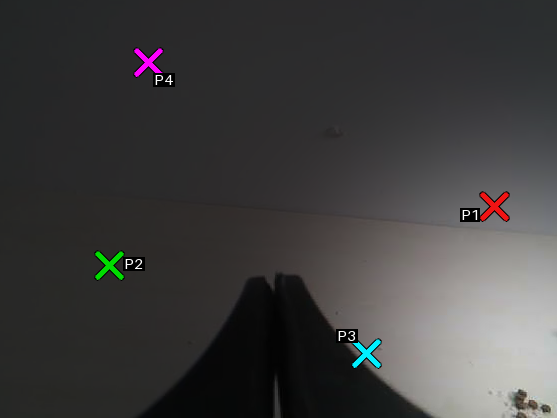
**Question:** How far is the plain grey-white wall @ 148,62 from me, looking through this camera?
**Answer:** Looks like 58.3 cm.

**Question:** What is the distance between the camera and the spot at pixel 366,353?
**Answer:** Depth: 46.5 cm.

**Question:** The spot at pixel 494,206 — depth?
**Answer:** It's 72.5 cm away.

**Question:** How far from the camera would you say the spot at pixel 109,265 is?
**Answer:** 53.1 cm, roughly.

